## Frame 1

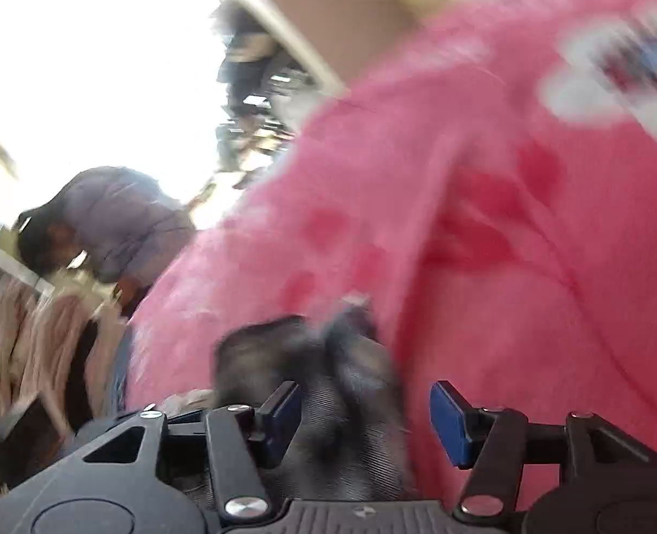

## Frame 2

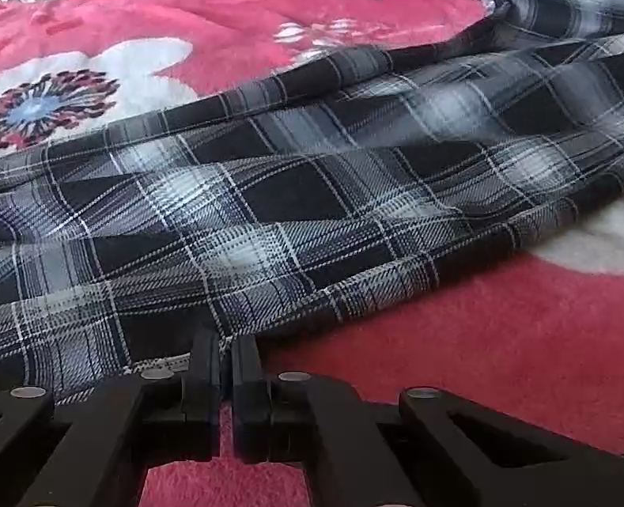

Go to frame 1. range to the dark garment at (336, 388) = 0.19m
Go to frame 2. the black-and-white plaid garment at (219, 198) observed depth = 0.22m
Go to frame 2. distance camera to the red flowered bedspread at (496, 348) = 0.16m
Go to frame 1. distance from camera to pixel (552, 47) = 0.30m
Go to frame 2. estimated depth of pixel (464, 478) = 0.07m
